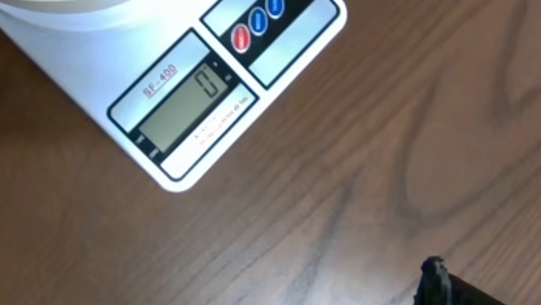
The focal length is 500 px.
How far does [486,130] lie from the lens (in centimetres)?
33.5

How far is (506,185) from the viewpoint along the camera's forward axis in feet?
1.099

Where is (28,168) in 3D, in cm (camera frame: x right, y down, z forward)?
(-13.4, 0.9, 26.2)

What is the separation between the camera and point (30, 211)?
0.855 ft

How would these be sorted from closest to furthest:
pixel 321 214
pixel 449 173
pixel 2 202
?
pixel 2 202 < pixel 321 214 < pixel 449 173

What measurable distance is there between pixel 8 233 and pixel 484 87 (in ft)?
0.983

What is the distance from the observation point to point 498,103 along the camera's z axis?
339mm

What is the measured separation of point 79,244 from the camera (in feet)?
0.874

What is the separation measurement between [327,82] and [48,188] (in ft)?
0.573

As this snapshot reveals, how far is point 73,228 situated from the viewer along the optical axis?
26.6 centimetres

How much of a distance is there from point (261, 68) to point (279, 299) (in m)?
0.132

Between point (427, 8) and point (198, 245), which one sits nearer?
point (198, 245)

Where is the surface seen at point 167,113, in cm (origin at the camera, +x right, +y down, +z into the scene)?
(-5.6, -2.1, 26.6)

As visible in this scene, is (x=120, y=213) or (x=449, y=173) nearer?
(x=120, y=213)

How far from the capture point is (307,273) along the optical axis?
0.298 metres

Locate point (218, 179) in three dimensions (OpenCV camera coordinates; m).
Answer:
(-0.031, 0.015, 0.289)

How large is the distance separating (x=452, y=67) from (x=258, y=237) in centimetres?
16.4

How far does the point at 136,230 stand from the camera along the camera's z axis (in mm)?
275

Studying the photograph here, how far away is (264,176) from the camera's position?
29.6 centimetres

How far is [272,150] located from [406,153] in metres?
0.083

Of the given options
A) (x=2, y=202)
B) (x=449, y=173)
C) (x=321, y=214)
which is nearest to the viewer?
(x=2, y=202)

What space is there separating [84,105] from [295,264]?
0.488 feet

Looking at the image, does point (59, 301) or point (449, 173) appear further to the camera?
point (449, 173)
